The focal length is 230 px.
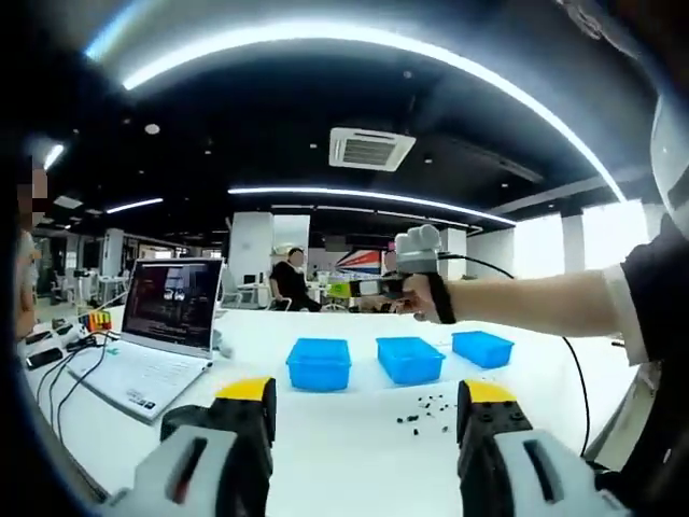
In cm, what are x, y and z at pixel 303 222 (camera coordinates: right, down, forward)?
(-112.1, -112.1, 426.0)

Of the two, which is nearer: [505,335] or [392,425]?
[392,425]

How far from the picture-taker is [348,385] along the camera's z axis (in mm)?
407

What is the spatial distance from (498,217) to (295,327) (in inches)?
200.65

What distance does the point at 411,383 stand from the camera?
413mm

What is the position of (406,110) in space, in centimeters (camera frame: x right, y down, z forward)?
(45.8, -167.7, 175.5)

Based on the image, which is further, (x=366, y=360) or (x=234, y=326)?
(x=234, y=326)

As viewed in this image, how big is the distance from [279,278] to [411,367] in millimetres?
2536

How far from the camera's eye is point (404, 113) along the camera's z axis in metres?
1.809

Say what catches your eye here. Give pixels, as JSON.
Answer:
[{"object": "open laptop", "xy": [162, 334]}]

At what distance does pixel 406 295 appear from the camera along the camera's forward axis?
336mm

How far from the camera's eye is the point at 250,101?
151.7 cm

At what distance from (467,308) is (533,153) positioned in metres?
3.152

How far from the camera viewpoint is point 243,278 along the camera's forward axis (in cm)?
478.0

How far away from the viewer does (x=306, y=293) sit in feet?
9.299

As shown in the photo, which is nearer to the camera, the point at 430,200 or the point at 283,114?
the point at 283,114

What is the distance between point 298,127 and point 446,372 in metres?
2.656

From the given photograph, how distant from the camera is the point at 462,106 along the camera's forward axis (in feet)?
5.047
